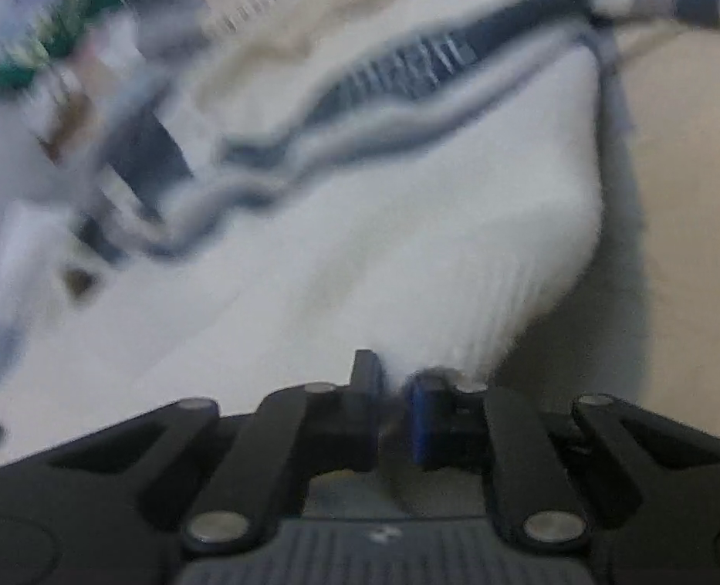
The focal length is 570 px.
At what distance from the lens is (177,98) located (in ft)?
2.16

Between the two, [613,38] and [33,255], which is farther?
[33,255]

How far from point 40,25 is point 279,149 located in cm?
112.3

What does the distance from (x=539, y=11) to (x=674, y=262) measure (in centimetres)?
22.8

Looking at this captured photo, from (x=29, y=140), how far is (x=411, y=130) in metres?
1.39

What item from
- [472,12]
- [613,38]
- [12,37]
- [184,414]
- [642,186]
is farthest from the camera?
[12,37]

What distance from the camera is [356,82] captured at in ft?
1.55

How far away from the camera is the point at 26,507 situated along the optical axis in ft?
0.19

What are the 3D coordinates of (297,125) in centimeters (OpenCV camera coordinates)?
(-5.9, -15.4, 51.2)

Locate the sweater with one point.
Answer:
(418, 227)

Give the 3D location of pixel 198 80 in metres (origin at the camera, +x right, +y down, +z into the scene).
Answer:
(-0.200, -0.253, 0.645)

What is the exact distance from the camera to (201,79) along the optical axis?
64.5 cm

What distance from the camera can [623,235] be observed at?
281 mm

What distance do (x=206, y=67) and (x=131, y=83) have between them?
40.4cm

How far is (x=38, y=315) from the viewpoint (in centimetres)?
72.7

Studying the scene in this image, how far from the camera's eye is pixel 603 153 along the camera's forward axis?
1.032 ft

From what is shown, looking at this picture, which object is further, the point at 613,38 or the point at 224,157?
the point at 224,157

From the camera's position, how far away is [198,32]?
32.73 inches
